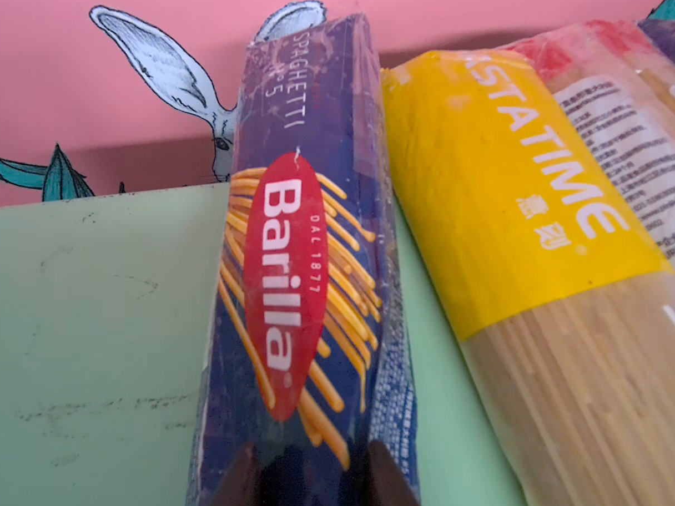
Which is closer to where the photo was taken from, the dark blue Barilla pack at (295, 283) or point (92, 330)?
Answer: The dark blue Barilla pack at (295, 283)
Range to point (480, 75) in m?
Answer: About 0.183m
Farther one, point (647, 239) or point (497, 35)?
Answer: Point (497, 35)
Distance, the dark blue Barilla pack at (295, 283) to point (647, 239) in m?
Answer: About 0.123m
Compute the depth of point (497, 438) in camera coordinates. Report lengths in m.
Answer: About 0.139m
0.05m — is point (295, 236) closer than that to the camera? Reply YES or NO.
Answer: NO
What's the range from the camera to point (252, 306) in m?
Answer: About 0.103m
